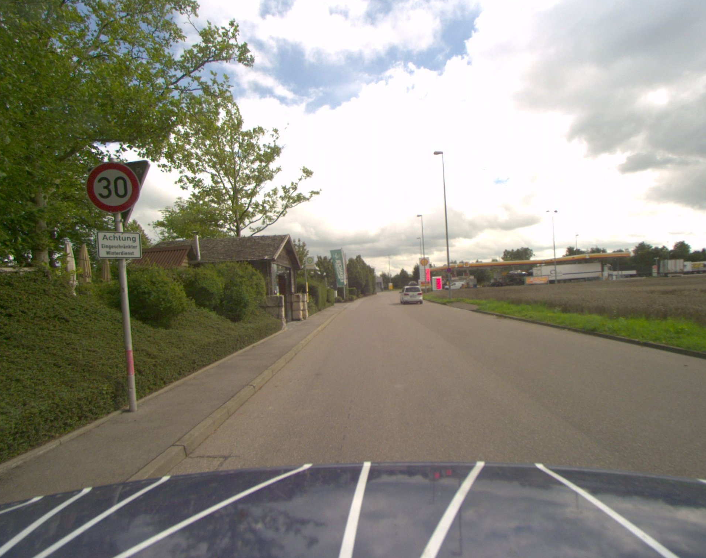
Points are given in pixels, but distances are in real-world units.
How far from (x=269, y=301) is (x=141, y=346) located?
6556 millimetres

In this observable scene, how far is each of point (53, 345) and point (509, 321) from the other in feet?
45.3

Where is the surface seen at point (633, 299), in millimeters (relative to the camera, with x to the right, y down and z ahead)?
(10928, 794, 12484)

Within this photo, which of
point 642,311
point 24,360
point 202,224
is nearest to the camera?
point 24,360

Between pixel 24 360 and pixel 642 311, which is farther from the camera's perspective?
pixel 642 311

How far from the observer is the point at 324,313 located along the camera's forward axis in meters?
21.9

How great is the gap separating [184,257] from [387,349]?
594 centimetres

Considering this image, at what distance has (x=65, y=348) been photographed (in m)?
4.40

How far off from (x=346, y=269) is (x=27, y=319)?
134 feet

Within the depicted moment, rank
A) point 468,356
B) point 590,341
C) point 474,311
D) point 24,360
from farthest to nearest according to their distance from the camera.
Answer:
point 474,311, point 590,341, point 468,356, point 24,360

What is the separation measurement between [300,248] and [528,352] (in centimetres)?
3332

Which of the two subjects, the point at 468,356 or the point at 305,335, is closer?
the point at 468,356

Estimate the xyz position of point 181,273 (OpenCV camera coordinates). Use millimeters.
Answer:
(-4503, -130, 9089)

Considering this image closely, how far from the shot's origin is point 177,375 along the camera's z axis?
17.6 feet

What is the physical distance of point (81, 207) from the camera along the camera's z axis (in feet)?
12.9

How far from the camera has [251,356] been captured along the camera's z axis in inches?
326

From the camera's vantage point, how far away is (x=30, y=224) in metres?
5.10

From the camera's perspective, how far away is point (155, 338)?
19.6ft

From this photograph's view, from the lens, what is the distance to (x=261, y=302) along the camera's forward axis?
9964mm

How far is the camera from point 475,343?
9.13 meters

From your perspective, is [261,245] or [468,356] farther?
[261,245]

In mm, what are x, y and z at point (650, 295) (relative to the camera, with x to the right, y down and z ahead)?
(13667, 760, 14722)

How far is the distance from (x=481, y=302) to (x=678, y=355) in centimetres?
1478
